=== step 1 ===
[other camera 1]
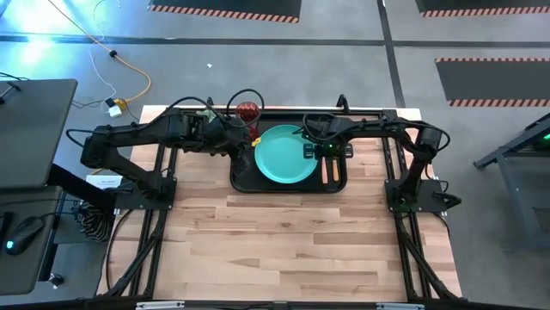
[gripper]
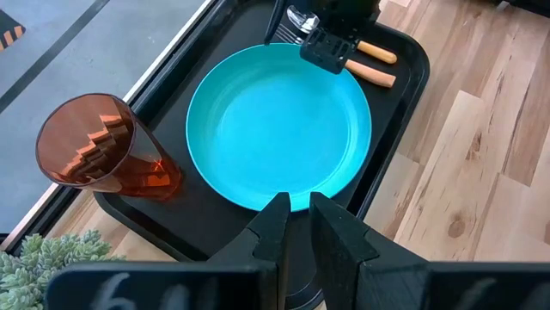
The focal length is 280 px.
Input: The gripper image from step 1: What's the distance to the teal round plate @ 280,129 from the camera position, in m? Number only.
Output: 0.410
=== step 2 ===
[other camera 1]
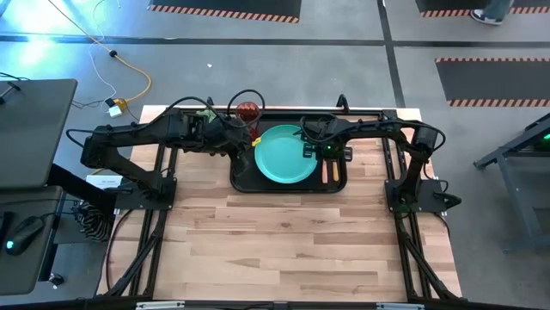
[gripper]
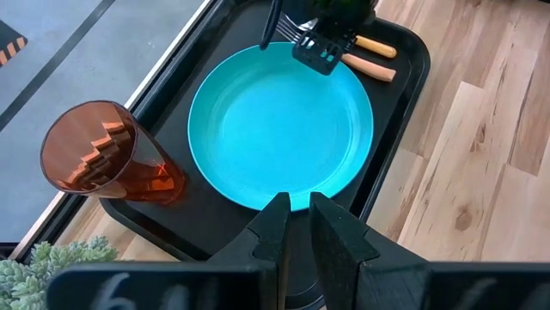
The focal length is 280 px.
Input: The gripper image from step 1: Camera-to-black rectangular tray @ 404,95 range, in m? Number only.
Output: 0.426
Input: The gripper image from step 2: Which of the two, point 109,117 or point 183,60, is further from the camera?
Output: point 183,60
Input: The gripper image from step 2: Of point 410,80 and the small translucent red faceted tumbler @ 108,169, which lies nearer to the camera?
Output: small translucent red faceted tumbler @ 108,169
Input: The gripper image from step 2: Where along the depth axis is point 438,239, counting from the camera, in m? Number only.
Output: 0.357
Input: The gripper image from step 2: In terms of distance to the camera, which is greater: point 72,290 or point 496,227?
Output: point 496,227
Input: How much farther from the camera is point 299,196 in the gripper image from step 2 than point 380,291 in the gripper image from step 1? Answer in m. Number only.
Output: 0.315
